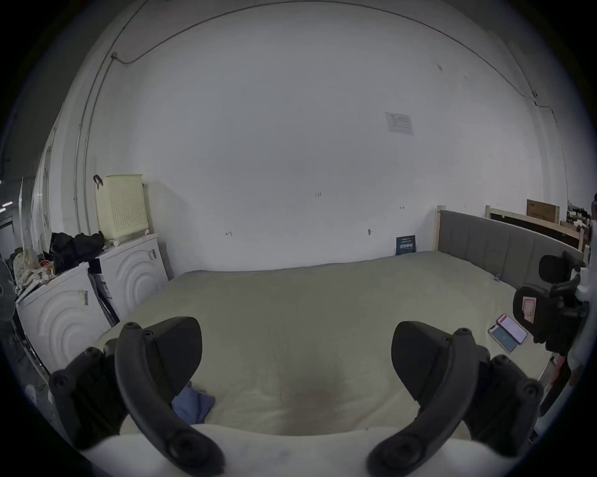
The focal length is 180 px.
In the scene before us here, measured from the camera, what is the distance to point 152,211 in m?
1.130

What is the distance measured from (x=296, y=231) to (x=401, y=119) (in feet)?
3.813

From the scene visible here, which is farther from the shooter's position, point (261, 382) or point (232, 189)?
point (232, 189)

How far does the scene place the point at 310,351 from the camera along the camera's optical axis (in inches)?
18.55

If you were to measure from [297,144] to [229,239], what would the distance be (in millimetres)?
790

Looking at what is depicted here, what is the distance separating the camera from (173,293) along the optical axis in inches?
32.96

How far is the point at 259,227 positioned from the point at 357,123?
988 mm

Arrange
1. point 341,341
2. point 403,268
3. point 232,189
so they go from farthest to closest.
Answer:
point 232,189 > point 403,268 > point 341,341

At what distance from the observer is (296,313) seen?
0.672 m

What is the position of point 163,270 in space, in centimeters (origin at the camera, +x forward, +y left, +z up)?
(109.8, 105.0, -24.1)

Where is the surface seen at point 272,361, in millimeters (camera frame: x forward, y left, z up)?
(439, 78, -361)

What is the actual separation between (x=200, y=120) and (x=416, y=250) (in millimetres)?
1911

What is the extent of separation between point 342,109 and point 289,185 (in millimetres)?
657

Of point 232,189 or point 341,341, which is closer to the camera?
point 341,341

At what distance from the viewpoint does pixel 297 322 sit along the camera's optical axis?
614 millimetres

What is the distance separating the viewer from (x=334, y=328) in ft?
1.838

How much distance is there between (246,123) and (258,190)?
0.484 meters

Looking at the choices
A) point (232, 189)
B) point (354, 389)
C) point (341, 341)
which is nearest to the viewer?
point (354, 389)

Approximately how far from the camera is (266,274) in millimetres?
1080

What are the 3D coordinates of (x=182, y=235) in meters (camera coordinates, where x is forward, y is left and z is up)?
(1.180, 0.907, 0.029)

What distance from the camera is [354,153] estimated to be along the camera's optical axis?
3.424 ft

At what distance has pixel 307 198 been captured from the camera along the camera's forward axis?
1115 millimetres

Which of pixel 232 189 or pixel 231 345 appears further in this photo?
pixel 232 189
